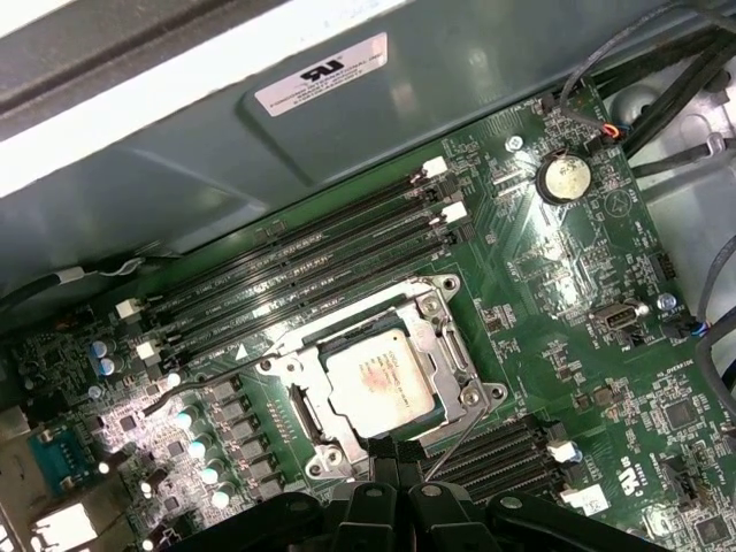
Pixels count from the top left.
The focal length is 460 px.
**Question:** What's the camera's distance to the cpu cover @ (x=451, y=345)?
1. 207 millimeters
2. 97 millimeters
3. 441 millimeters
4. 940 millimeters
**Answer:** 1.

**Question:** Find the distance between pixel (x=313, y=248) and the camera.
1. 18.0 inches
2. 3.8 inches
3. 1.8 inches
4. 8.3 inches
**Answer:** 4.

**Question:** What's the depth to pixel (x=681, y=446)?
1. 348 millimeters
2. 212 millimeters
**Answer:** 2.

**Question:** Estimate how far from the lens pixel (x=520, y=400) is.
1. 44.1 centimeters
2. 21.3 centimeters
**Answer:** 2.

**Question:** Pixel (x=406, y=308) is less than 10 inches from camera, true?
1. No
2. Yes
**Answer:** 2.

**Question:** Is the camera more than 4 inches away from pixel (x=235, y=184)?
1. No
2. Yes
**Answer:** 2.

